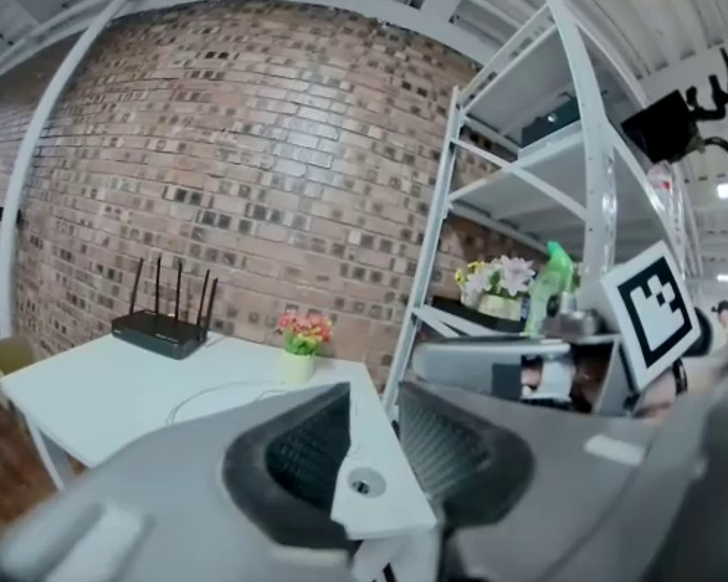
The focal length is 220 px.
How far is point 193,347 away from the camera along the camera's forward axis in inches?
20.54

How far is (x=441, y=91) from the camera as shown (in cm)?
72.9

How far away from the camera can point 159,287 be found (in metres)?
0.636

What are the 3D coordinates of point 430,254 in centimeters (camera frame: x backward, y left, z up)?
(-74.1, -23.0, 12.4)

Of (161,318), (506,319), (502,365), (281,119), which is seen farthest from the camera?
(281,119)

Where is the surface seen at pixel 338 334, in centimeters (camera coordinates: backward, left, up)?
(-78.2, 8.9, -15.6)

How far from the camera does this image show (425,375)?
13.6 centimetres

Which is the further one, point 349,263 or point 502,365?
point 349,263

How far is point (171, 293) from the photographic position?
64.9 cm

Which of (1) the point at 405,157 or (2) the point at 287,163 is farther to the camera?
(1) the point at 405,157

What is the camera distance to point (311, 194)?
703 mm

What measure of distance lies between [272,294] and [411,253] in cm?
51.2

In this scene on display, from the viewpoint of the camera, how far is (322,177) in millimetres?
702

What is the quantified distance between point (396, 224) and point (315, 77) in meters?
0.681

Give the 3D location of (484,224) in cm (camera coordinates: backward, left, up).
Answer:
(-80.2, -48.6, 26.4)

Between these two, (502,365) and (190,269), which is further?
(190,269)

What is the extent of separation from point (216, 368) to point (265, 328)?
242 mm

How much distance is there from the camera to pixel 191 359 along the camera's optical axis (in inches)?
19.37

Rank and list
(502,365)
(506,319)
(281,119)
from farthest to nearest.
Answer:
1. (281,119)
2. (506,319)
3. (502,365)

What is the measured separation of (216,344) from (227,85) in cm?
97.2

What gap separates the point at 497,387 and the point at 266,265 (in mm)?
733

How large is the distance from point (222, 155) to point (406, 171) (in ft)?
2.225

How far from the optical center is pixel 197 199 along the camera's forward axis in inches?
24.72
